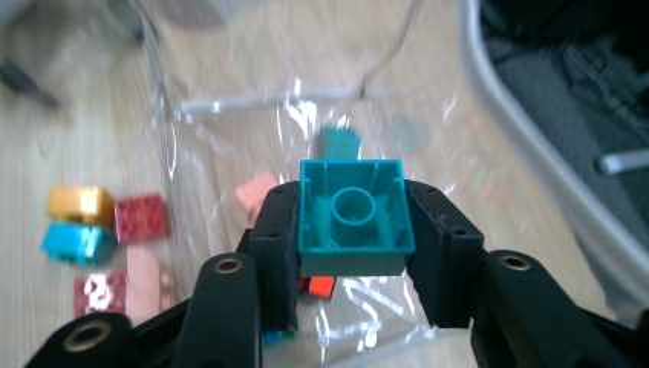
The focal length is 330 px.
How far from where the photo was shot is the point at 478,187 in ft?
1.146

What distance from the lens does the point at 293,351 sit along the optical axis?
0.252m

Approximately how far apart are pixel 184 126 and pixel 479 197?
296 millimetres

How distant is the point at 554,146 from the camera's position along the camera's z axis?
1289 mm

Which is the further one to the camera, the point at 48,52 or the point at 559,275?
the point at 559,275

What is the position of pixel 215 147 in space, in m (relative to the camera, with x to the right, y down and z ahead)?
(-0.096, -0.031, 0.292)

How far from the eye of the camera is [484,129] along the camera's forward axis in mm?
379

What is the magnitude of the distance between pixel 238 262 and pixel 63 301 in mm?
236

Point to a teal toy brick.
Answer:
(354, 215)

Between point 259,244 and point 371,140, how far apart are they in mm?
278

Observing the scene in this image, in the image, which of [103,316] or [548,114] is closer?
[103,316]

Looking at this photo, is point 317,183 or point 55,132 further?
point 55,132

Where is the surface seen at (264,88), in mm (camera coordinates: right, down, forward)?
(-59, -93, 325)

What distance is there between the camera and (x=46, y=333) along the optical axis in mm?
219

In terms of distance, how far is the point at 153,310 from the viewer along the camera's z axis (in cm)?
21.2

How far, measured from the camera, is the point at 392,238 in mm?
93

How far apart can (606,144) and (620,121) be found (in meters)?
0.174

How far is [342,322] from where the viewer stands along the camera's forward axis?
0.880 ft
